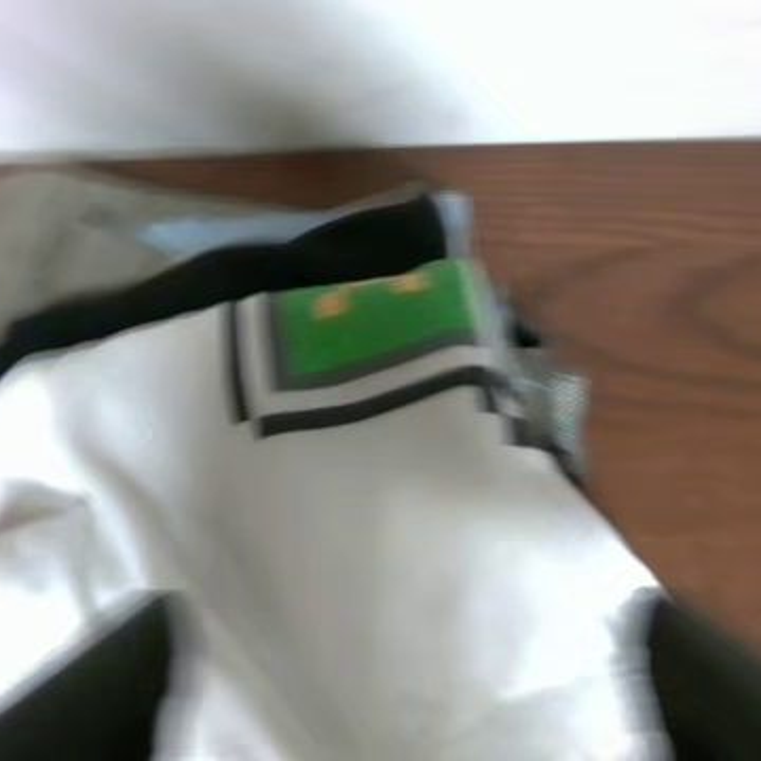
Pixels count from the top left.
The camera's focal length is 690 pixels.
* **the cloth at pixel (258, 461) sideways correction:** Left 1.7 inches.
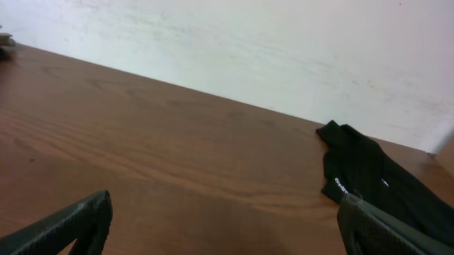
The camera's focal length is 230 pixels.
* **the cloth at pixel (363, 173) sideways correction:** Right 10.2 inches.
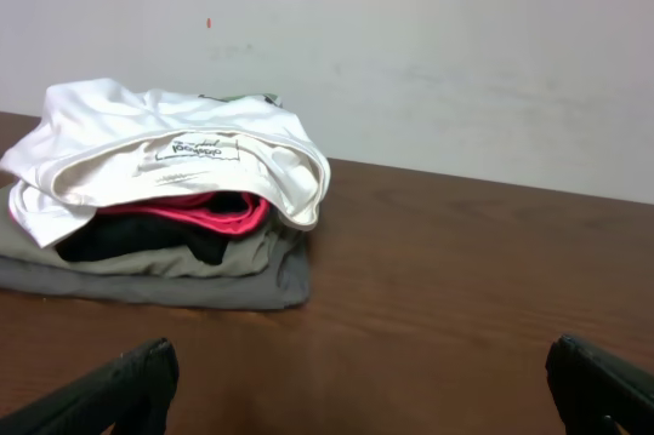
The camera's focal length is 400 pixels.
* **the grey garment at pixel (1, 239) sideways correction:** Left 10.6 inches.
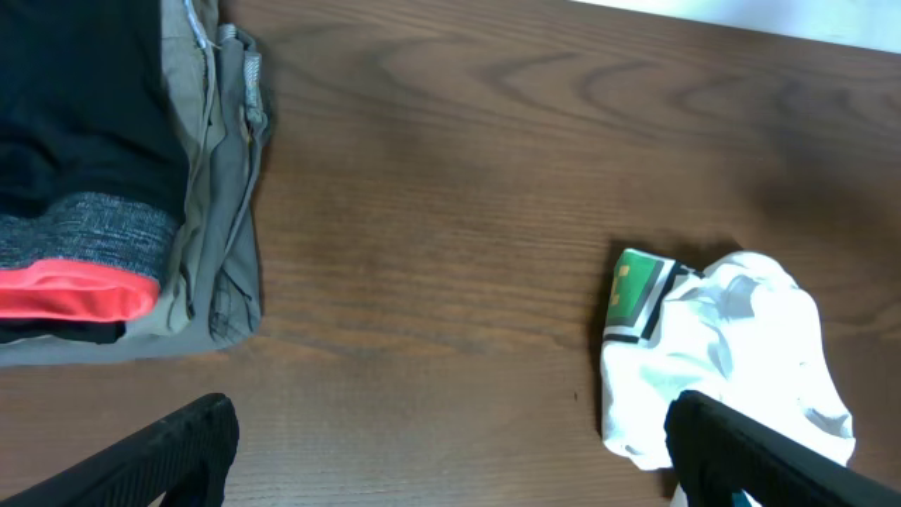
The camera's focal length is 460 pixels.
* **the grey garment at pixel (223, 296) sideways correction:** Left 6.1 inches.
